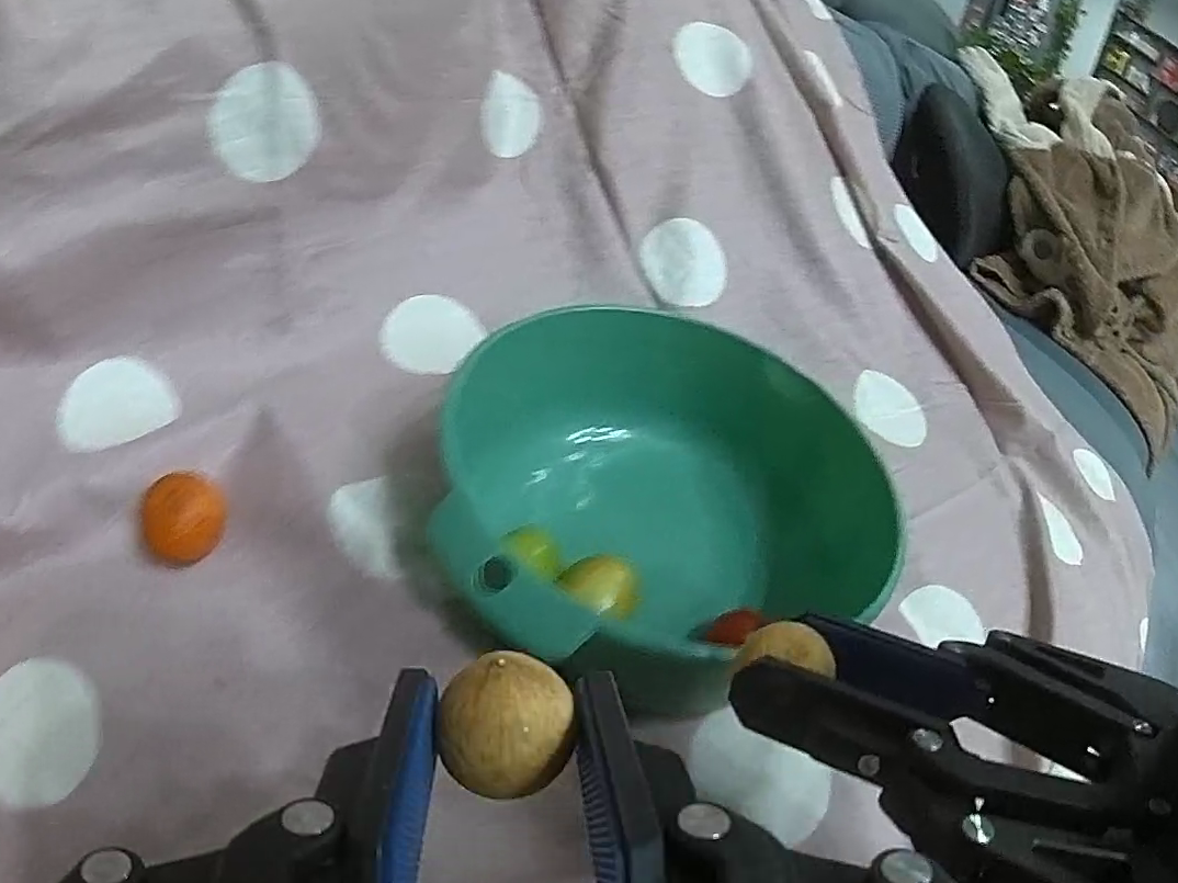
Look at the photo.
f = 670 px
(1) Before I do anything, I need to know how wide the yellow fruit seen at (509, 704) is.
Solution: The width of the yellow fruit seen at (509, 704) is 22 mm.
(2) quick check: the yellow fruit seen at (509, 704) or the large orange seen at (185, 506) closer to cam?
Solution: Between the large orange seen at (185, 506) and the yellow fruit seen at (509, 704), the nearer to the camera turns out to be the yellow fruit.
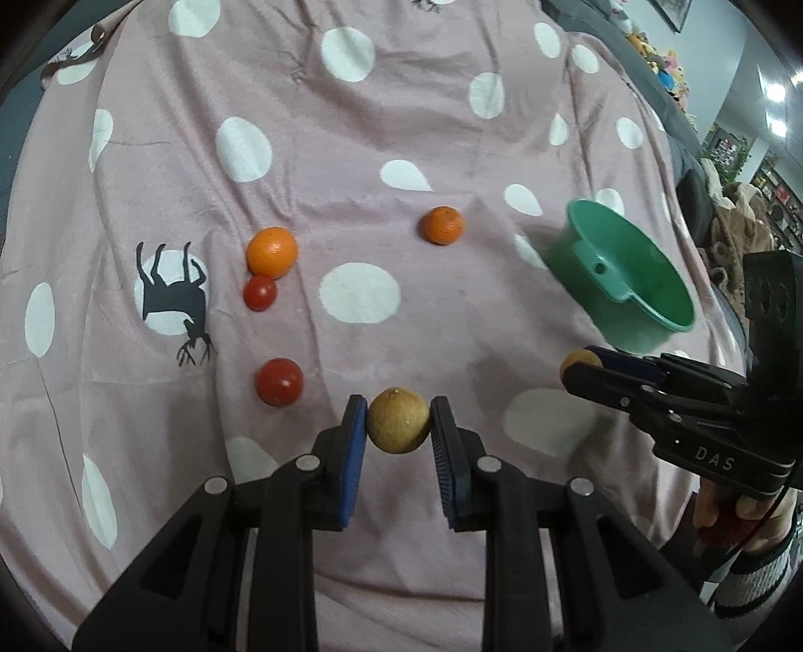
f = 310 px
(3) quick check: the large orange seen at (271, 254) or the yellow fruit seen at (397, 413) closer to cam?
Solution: Between the yellow fruit seen at (397, 413) and the large orange seen at (271, 254), the nearer to the camera turns out to be the yellow fruit.
